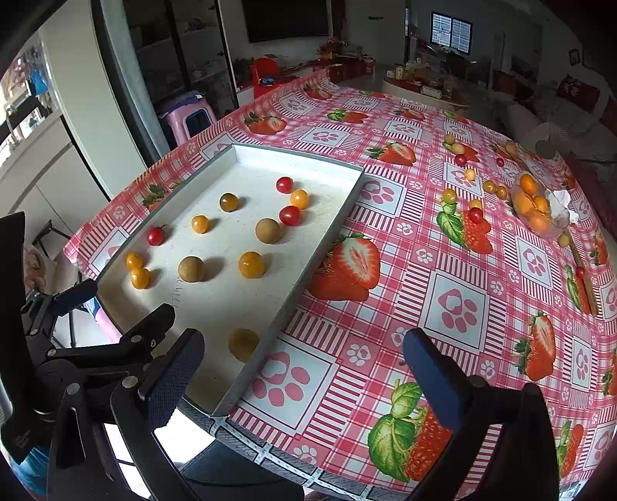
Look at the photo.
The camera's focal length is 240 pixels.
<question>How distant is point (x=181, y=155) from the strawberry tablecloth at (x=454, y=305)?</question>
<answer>approximately 40.6 cm</answer>
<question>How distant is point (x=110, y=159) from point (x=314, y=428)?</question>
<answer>approximately 136.9 cm</answer>
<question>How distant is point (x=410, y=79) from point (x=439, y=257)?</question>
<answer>approximately 189.7 cm</answer>
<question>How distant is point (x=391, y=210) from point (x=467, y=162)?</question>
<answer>approximately 24.1 cm</answer>
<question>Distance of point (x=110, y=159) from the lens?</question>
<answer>approximately 82.8 cm</answer>
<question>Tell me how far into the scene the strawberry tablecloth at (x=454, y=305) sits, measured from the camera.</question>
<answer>approximately 19.3 cm</answer>
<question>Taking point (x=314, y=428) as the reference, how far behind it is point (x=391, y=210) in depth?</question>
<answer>approximately 11.9 cm</answer>
